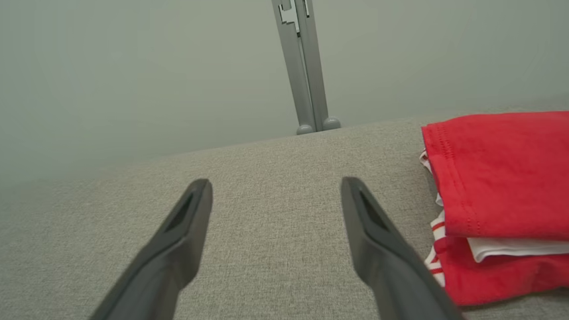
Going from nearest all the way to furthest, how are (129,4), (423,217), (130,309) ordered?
(130,309) → (423,217) → (129,4)

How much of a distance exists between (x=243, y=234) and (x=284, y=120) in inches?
18.43

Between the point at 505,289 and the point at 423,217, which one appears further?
the point at 423,217

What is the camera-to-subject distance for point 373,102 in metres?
0.702

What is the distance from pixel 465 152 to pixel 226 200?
213 millimetres

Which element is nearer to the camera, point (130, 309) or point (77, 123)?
point (130, 309)

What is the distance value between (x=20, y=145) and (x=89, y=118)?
21.1 centimetres

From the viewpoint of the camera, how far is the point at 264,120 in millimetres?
722

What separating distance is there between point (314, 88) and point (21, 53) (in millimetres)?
598

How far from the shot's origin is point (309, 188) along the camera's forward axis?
319mm

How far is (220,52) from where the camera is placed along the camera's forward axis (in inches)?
25.32

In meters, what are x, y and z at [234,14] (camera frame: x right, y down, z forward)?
(-0.093, -0.273, 0.605)

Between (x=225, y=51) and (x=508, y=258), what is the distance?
0.580 meters

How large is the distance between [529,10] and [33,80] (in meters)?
0.961

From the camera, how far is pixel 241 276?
246 millimetres

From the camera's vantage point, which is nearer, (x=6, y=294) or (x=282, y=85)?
(x=6, y=294)

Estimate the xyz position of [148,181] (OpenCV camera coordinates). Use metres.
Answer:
(-0.170, 0.027, 0.402)

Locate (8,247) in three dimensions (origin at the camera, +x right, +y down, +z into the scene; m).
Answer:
(-0.309, 0.098, 0.340)

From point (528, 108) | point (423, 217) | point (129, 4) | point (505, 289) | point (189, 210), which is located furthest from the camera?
point (129, 4)

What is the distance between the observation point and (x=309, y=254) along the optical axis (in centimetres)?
25.0

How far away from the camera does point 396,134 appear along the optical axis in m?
0.390

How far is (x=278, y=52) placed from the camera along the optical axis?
2.132 feet

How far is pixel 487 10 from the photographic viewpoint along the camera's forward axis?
59.0 cm
